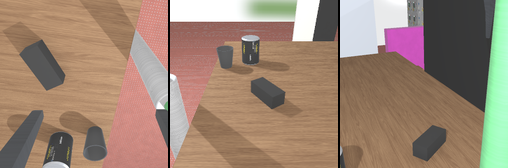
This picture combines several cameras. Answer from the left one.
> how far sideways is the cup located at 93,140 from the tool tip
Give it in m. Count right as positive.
-0.017
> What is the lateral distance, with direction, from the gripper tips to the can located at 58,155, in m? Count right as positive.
-0.111
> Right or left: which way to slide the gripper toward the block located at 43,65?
left
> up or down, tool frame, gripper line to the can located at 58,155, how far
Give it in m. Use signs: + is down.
0.333
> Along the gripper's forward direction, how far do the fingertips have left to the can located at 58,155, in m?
0.246
